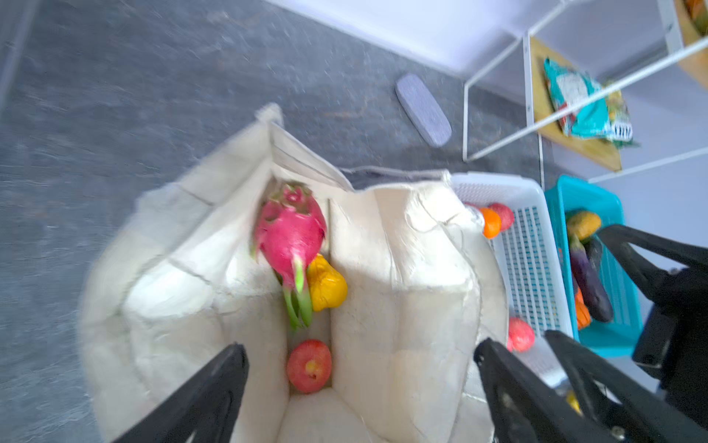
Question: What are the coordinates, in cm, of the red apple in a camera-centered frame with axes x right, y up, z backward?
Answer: (-6.3, -18.6, -33.3)

